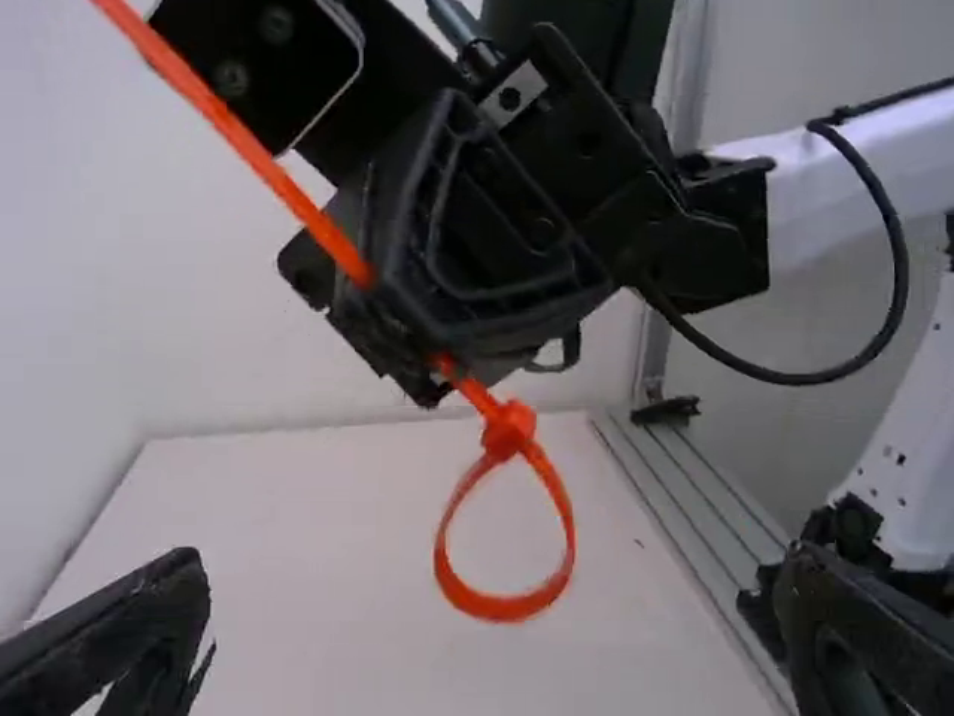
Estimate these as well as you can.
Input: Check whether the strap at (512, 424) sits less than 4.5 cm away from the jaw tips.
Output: yes
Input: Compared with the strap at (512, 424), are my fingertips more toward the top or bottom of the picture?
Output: bottom
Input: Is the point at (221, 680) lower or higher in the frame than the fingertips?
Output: lower
